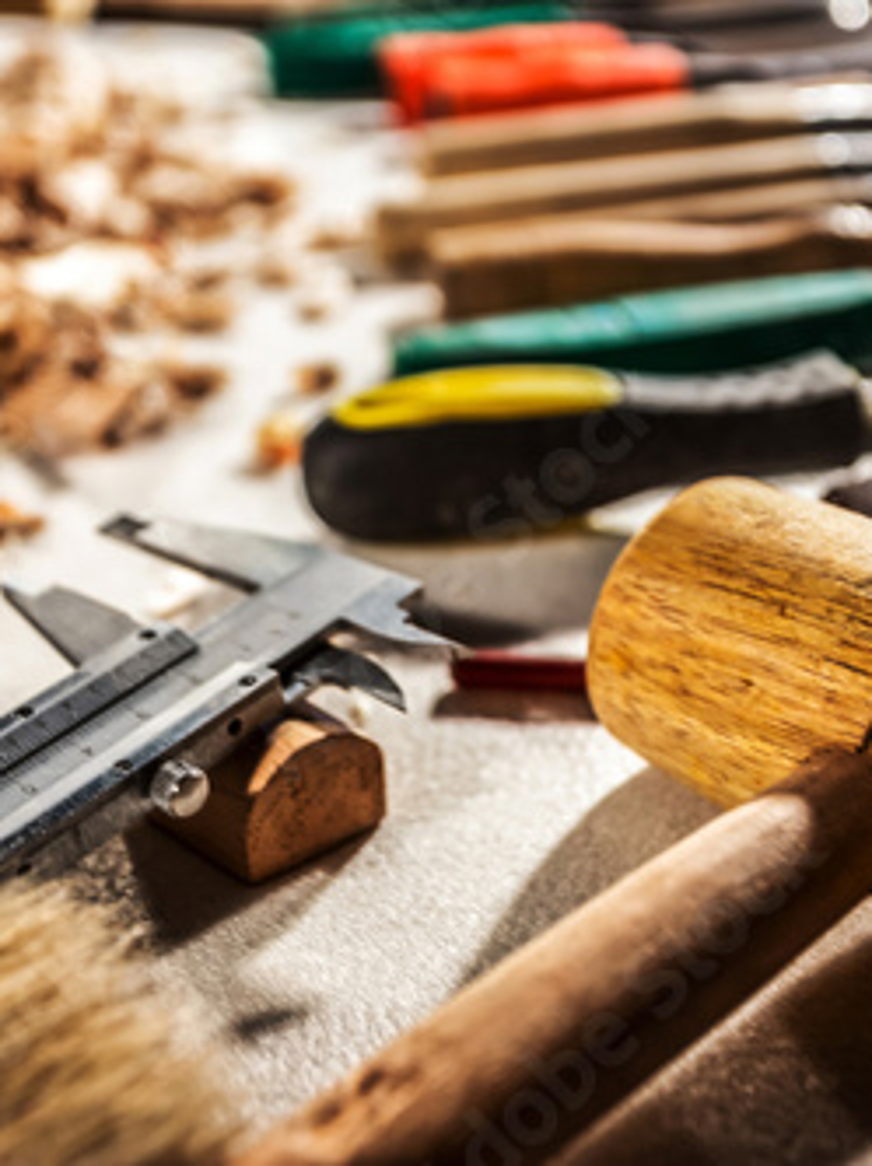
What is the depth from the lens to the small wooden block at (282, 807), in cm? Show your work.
Opposite edges: (197, 855), (374, 741)
Real size across the line of sight ≈ 3.8 cm
Size in pixels = √((374 - 197)² + (855 - 741)²) = 211 px
Focal length ≈ 2340 px
Depth = focal length · real size / size in pixels = 2340 · 3.8 / 211 = 42.1 cm
